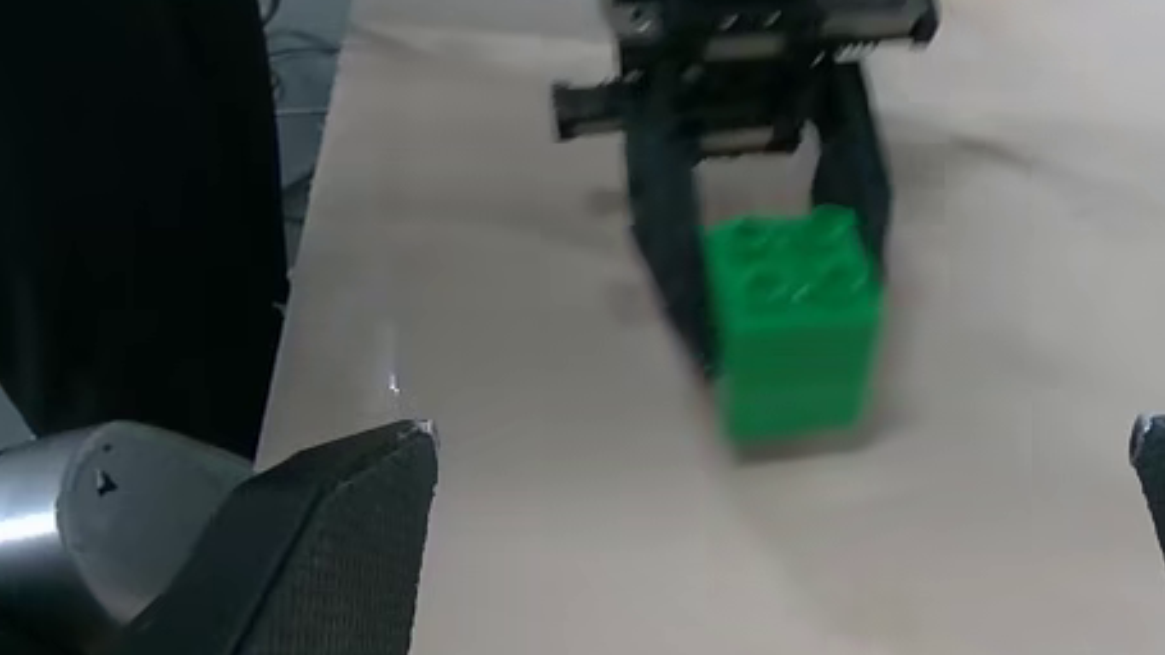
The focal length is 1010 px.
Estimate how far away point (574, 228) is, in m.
0.278
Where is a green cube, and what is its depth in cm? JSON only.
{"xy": [797, 303], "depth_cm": 19.8}
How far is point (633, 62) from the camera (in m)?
0.242
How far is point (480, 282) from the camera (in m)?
0.265
